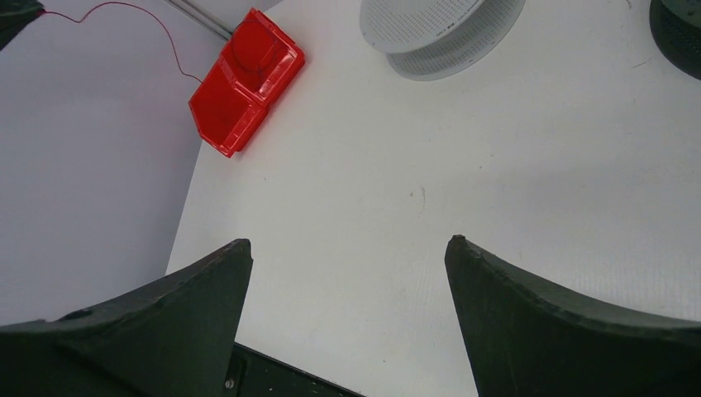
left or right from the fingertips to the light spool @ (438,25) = right
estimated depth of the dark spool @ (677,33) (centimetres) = 30.0
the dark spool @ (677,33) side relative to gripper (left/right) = right
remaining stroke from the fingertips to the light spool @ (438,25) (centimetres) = 31.1
